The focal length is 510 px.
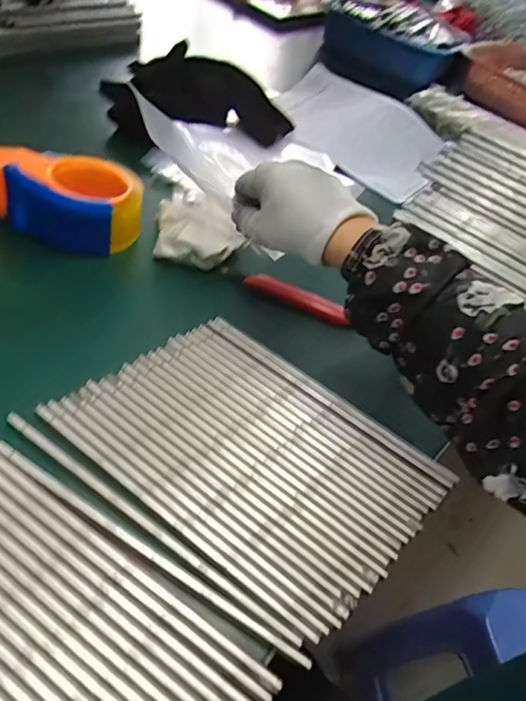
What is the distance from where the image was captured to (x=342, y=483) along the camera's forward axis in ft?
1.24

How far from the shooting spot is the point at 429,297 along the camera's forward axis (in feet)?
1.10

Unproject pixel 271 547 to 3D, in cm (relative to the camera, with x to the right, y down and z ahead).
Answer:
(0.5, 13.0, 33.4)

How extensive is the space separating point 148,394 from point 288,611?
18.6 centimetres

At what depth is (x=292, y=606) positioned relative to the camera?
312 mm

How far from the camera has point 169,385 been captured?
405 mm

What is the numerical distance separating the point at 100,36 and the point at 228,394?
0.71m

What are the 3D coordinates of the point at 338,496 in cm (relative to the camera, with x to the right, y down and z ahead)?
(5.5, 10.7, 37.1)

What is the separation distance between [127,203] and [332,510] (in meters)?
0.34

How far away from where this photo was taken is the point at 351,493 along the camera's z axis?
37.5 cm

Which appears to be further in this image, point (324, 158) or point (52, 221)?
point (324, 158)

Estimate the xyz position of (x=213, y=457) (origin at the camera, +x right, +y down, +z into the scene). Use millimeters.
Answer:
(-36, 78, 371)

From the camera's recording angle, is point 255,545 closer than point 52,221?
Yes

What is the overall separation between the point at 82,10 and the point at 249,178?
0.64 m

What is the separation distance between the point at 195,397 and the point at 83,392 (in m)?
0.09

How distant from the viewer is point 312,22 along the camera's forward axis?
1.01m

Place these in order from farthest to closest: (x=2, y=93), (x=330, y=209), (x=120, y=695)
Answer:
1. (x=2, y=93)
2. (x=330, y=209)
3. (x=120, y=695)

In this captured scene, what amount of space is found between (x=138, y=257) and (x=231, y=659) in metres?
0.37

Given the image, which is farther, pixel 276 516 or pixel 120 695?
pixel 276 516

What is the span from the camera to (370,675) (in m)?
0.83

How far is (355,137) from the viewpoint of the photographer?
32.11 inches

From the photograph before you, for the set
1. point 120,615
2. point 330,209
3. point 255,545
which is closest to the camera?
point 120,615

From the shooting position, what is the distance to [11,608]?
0.911 ft
